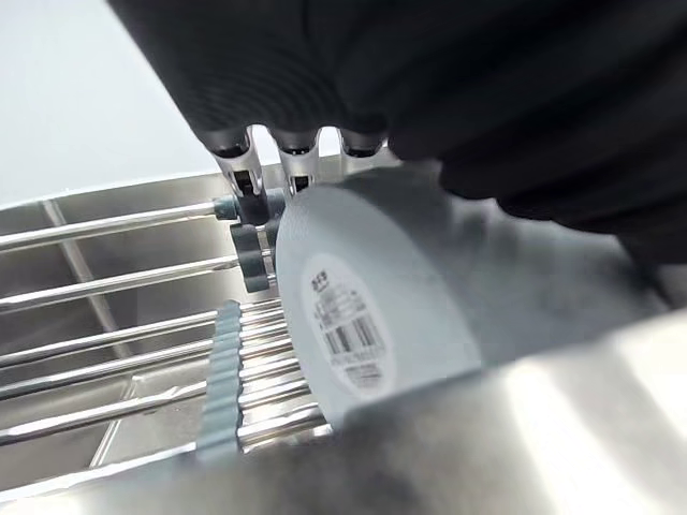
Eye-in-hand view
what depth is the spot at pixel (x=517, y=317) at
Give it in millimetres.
Around 64 mm.
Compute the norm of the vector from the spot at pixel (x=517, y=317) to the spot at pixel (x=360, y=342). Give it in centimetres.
Looks like 4.4 cm.
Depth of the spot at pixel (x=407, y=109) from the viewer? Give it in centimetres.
Estimated at 6.1 cm.
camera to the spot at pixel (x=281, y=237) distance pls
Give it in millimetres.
Maybe 120 mm.
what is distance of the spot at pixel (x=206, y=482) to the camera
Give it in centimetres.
4.9 cm or so.
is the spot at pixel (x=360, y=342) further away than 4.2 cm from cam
Yes.
